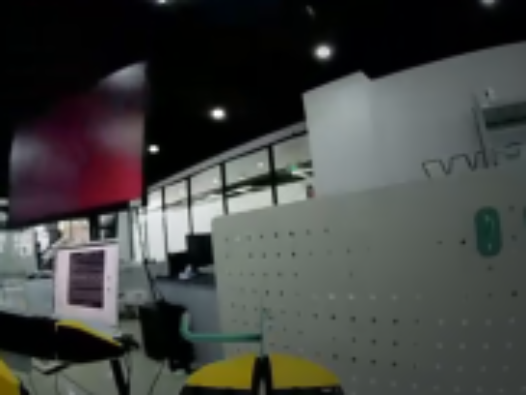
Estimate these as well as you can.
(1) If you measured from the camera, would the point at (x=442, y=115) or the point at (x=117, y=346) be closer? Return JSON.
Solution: {"estimate": "point at (x=117, y=346)"}
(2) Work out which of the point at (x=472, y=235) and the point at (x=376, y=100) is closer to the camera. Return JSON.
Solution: {"estimate": "point at (x=472, y=235)"}
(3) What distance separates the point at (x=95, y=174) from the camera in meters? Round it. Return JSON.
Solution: {"estimate_m": 0.60}
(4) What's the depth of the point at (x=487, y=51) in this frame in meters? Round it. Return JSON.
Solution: {"estimate_m": 1.89}
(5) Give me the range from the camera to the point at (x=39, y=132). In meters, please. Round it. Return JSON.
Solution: {"estimate_m": 0.69}
